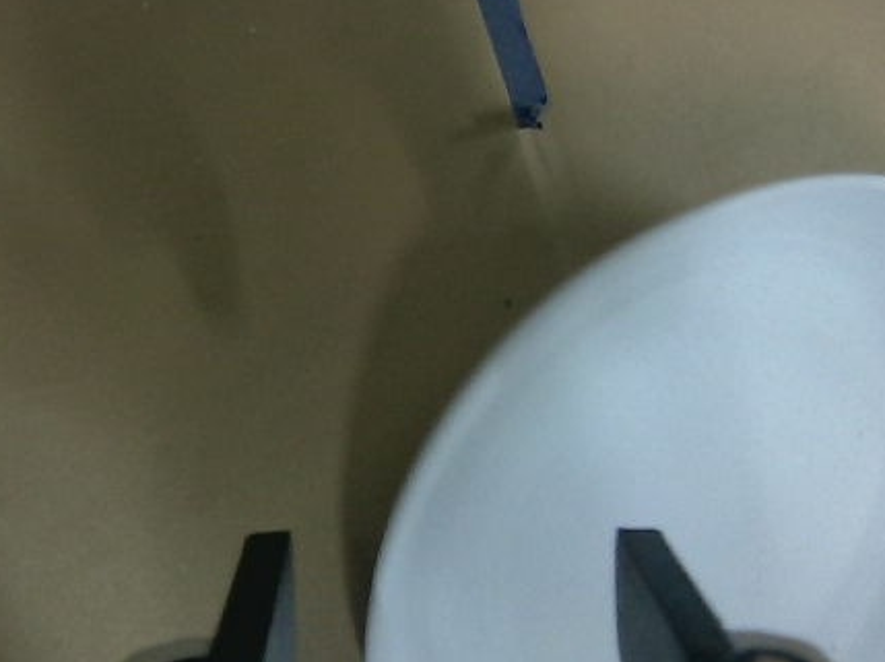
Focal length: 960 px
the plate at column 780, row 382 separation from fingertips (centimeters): 14
